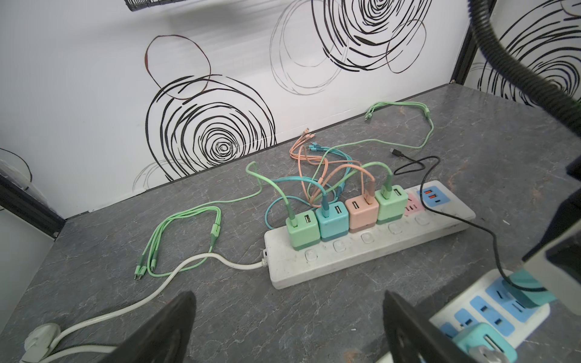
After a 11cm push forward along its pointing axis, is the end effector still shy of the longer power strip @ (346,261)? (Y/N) Y.
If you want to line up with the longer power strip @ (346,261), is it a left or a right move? Right.
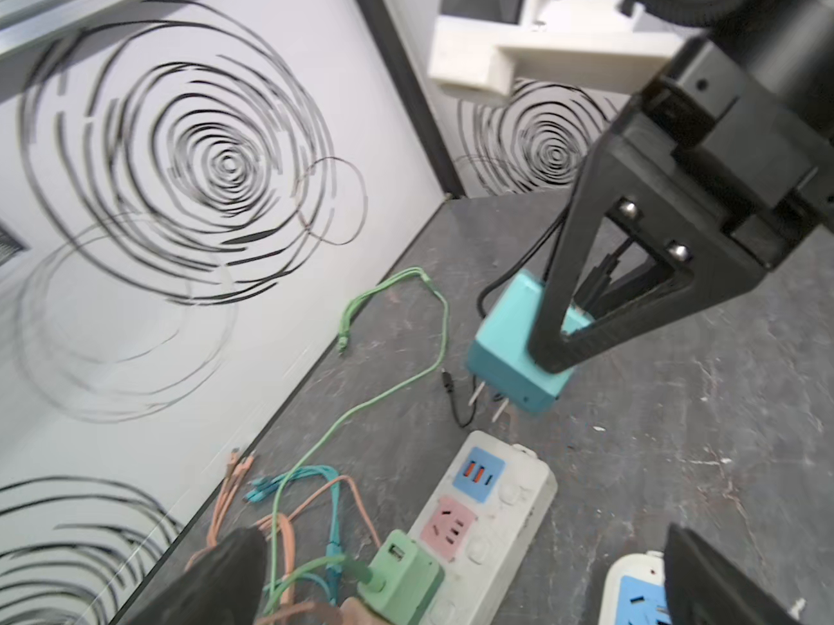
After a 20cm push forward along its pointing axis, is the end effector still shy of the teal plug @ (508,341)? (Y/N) N.
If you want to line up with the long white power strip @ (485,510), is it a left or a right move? Right.
